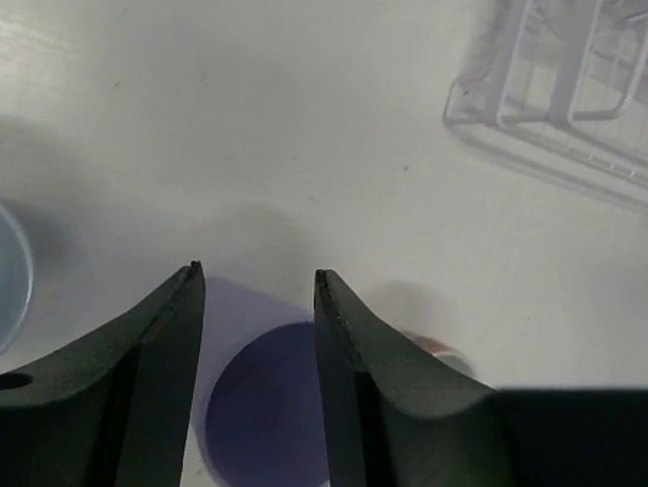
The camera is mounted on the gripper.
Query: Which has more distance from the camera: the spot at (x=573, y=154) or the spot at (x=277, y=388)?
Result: That would be the spot at (x=573, y=154).
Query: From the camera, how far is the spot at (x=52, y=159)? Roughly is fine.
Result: Around 299 mm.
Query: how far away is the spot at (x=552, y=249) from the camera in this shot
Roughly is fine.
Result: It's about 497 mm away.
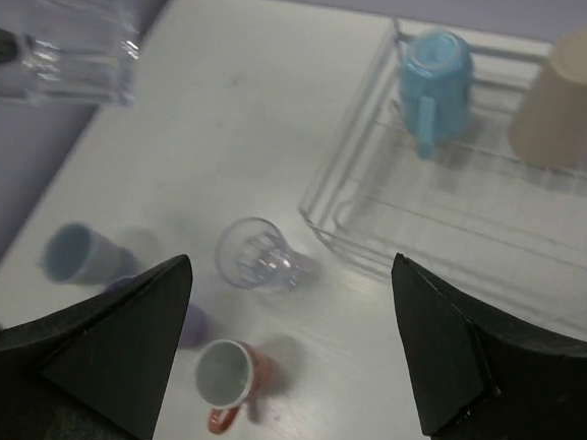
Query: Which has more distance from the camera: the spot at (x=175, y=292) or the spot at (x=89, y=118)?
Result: That would be the spot at (x=89, y=118).
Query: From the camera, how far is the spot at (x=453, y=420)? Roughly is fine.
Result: Around 87 mm.
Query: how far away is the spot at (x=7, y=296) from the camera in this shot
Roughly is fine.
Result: It's about 664 mm away.
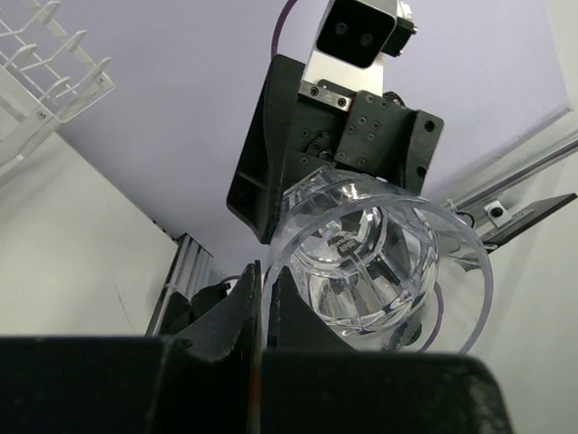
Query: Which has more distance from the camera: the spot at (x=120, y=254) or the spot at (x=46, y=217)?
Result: That would be the spot at (x=120, y=254).
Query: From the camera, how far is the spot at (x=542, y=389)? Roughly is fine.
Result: Around 1380 mm.
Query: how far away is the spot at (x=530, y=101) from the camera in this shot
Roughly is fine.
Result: It's about 803 mm away.
